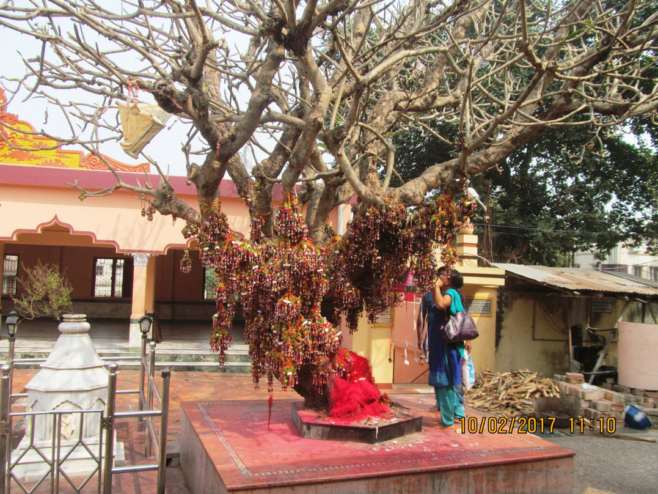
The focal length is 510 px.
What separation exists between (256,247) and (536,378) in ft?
19.5

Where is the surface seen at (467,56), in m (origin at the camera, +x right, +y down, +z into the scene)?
(1.23, -1.70, 4.58)

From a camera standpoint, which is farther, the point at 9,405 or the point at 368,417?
the point at 368,417

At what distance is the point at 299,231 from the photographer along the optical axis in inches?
182

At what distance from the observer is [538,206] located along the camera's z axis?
17551mm

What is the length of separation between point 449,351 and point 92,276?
15128 millimetres

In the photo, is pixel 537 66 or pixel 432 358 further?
pixel 432 358

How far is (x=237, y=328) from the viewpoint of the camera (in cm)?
1712

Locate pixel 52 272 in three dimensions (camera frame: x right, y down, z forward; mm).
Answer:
(-7064, 664, 13129)

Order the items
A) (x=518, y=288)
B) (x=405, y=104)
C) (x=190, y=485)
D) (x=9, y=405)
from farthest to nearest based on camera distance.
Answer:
1. (x=518, y=288)
2. (x=405, y=104)
3. (x=190, y=485)
4. (x=9, y=405)

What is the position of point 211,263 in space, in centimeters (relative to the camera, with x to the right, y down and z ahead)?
(-110, 15, 478)

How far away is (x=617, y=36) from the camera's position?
4.20 m

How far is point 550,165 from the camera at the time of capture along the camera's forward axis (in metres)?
17.9

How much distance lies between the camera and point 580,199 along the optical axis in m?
17.2

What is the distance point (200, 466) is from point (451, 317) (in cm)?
280

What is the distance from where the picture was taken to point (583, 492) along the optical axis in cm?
494

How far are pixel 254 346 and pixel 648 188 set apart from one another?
15693mm

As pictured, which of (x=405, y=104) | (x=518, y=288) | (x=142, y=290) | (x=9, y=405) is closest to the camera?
(x=9, y=405)

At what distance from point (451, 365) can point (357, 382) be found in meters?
1.00

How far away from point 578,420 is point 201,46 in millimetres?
6919

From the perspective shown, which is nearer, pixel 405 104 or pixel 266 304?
pixel 266 304

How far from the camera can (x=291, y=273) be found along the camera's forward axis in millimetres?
4504

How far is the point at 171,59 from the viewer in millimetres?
6132
